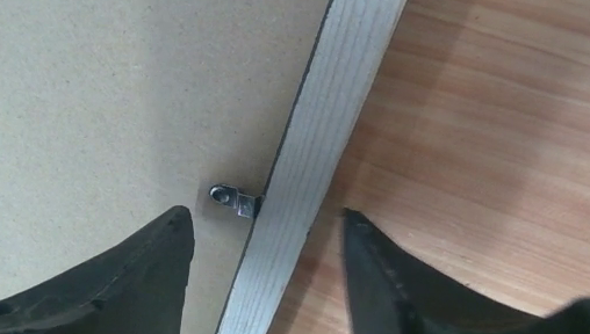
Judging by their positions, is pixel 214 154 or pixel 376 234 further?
pixel 214 154

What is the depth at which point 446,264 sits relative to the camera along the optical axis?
0.157 meters

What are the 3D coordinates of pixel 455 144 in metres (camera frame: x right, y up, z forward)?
(0.044, 0.006, 0.137)

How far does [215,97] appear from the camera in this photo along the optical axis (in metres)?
0.141

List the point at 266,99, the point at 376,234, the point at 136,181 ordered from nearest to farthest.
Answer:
the point at 376,234
the point at 266,99
the point at 136,181

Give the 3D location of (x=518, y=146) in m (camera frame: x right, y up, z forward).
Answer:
(0.059, 0.005, 0.133)

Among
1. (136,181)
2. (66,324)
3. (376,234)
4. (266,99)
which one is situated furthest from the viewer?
(136,181)

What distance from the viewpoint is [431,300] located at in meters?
0.079

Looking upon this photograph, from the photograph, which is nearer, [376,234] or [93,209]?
[376,234]

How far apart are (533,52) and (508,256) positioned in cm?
6.2

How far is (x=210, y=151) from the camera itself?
15.0cm

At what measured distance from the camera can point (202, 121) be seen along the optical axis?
0.477ft

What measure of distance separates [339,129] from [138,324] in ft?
0.217

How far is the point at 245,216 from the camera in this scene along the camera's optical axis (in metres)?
0.160

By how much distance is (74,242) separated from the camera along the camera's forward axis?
0.181 metres

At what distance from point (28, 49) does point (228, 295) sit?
9.8 centimetres

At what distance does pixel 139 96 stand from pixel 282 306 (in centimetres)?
9.1

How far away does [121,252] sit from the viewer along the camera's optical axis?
10.5 cm

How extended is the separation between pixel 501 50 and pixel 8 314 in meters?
0.117

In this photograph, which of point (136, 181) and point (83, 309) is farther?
point (136, 181)

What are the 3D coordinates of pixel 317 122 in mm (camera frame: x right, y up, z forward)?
(6, 11, 128)

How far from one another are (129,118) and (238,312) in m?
0.071

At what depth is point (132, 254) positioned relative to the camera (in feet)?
0.340
